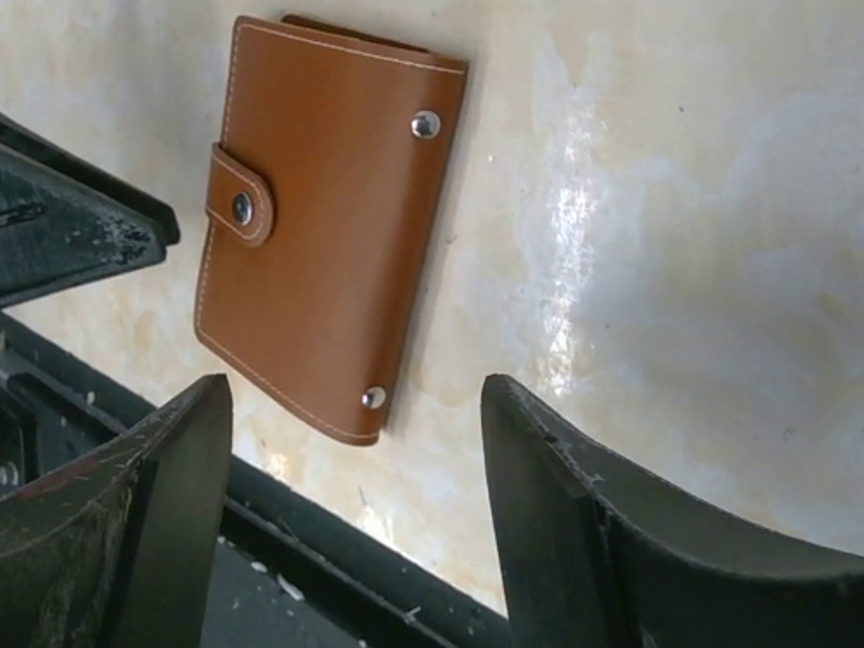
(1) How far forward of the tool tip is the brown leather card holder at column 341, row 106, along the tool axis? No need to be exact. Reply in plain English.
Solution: I'd say 0.08 m.
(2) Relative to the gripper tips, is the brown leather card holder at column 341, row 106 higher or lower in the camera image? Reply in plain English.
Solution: In the camera image, the brown leather card holder at column 341, row 106 appears higher than the gripper tips.
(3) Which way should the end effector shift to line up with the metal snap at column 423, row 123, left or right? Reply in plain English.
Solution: Right, as far as I can tell.
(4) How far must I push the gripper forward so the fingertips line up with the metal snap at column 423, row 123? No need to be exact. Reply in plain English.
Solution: I'd say 0.06 m.
